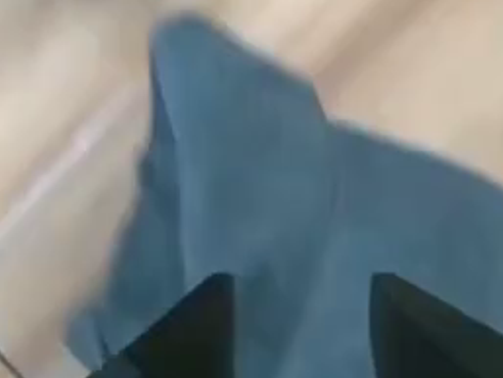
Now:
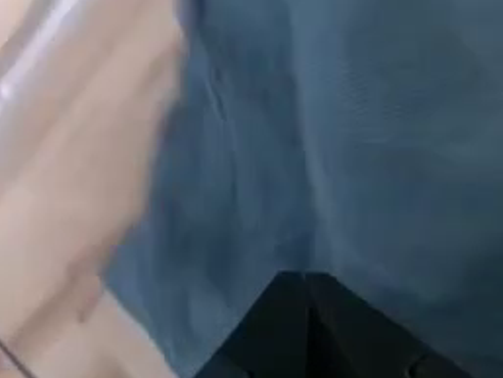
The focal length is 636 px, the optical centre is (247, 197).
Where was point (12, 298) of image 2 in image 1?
out of view
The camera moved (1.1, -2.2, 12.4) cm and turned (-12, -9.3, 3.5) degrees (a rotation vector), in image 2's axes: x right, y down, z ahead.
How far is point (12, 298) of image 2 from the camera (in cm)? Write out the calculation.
In image 1: out of view, so can't triangulate
Estimated depth ≈ 28.8 cm
